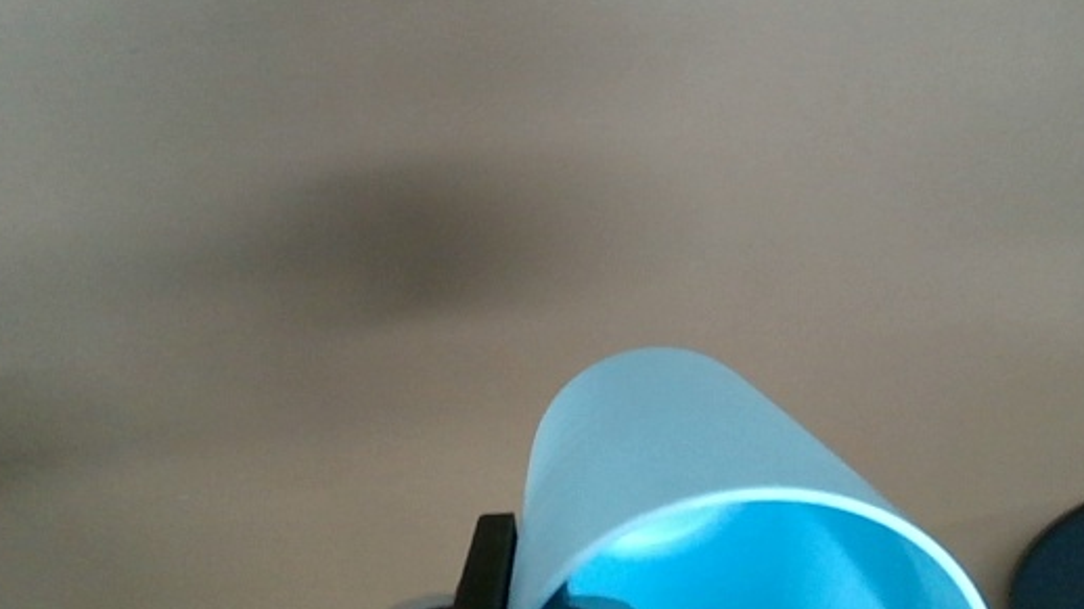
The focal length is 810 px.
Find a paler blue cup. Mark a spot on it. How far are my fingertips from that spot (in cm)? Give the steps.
Where the fingertips would meet: at (523, 553), depth ~ 16.4 cm
Paler blue cup: at (681, 501), depth ~ 11.6 cm
Ahead = object depth - fingertip depth = 11.6 - 16.4 = -4.8 cm
Right of the fingertips ~ 2.6 cm
Down from the fingertips ~ -2.5 cm
Straight-line distance = sqrt(ahead**2 + right**2 + down**2) = sqrt((-4.8)**2 + 2.6**2 + (-2.5)**2) = 6.0 cm
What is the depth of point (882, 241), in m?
0.40
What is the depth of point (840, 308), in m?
0.41
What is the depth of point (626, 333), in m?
0.42
